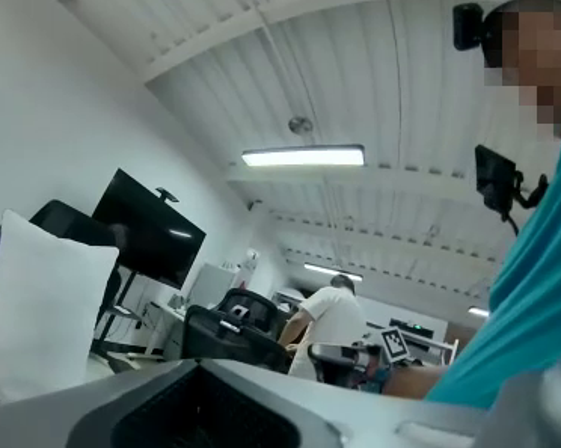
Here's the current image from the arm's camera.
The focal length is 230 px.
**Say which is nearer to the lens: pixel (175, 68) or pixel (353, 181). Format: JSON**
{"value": "pixel (175, 68)"}

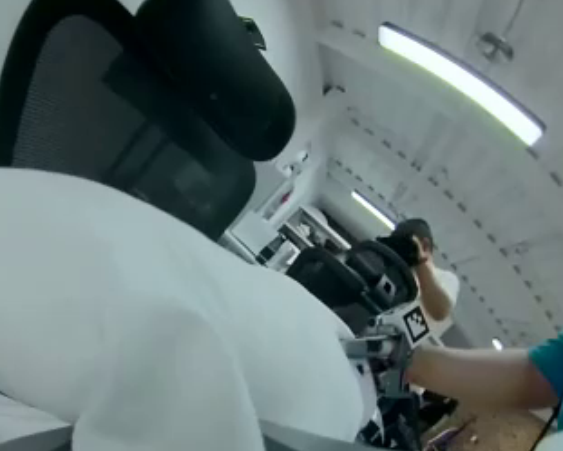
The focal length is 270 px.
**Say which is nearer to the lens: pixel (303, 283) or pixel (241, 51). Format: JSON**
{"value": "pixel (241, 51)"}

